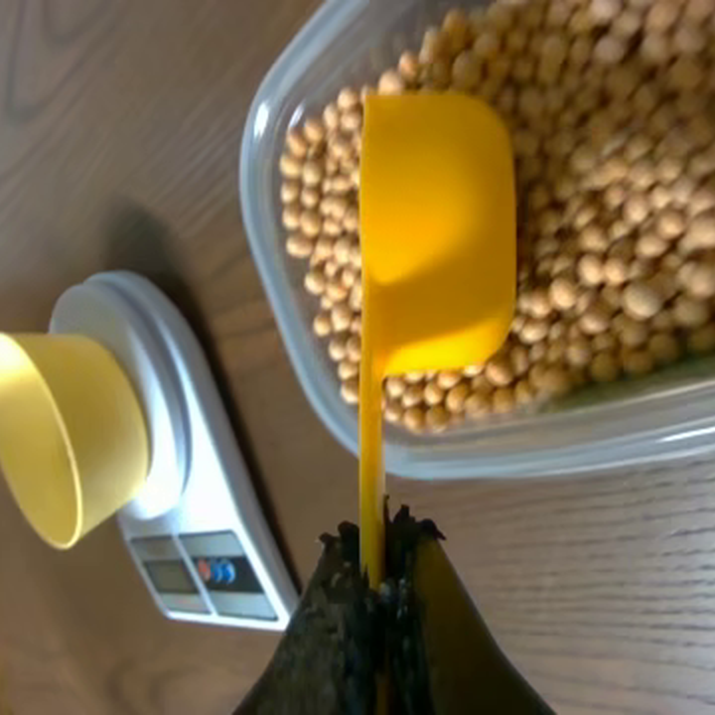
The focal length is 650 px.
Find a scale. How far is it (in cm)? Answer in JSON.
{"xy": [195, 525], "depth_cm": 36.3}
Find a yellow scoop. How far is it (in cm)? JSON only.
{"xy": [437, 165], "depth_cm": 12.6}
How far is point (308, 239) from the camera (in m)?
0.18
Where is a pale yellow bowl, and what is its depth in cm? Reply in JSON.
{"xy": [58, 396], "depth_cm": 30.1}
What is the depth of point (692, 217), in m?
0.14
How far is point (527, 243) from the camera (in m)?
0.16
